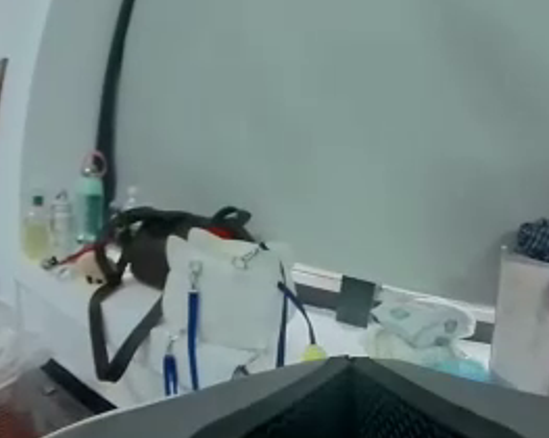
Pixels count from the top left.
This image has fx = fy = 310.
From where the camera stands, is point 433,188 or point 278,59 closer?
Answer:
That's point 433,188.
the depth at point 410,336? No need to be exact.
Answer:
I'd say 18 inches.
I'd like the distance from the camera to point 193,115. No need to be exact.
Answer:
About 32 inches from the camera.
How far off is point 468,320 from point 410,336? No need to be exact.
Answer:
Approximately 5 inches.
